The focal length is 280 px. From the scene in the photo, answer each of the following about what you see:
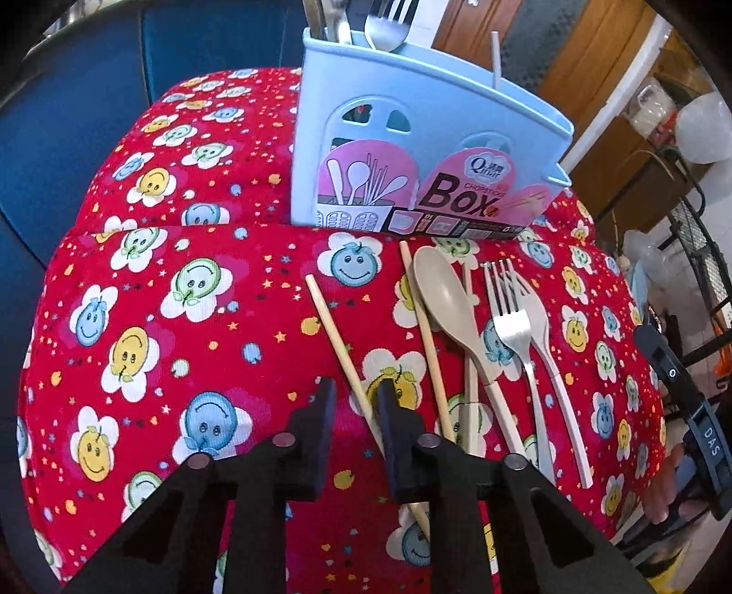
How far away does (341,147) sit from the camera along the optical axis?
114 millimetres

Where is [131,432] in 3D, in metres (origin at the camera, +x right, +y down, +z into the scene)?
(-0.110, 0.058, 0.093)

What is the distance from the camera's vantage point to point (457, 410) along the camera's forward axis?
132 millimetres

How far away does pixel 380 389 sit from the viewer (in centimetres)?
11.3

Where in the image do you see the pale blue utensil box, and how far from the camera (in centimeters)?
(425,136), 11.1 centimeters

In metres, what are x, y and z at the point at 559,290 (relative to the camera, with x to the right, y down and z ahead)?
(0.161, -0.018, 0.186)

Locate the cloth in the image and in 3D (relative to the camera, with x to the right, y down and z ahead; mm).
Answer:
(282,396), at (-35, 37, 120)

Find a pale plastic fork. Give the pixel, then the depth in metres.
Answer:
(544, 338), 0.156 metres

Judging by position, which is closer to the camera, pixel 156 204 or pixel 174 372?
pixel 174 372

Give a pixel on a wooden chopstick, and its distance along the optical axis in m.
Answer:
[338,338], 0.132 m

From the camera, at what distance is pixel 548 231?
24.5cm

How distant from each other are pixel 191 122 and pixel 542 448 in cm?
38.3

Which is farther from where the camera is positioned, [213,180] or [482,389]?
[213,180]

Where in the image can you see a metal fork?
(389, 23)

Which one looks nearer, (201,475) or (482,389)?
(201,475)

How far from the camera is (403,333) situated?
142 millimetres

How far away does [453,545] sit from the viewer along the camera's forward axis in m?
0.04

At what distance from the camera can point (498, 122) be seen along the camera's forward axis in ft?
0.33

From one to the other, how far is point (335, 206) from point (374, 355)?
84 millimetres

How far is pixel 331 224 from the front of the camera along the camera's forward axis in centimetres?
16.5

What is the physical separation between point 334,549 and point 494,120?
211 mm

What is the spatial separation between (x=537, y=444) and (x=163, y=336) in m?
0.21

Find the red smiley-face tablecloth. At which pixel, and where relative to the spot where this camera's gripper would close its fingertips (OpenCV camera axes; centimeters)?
[137, 320], offset (-11.8, -3.1, -1.5)
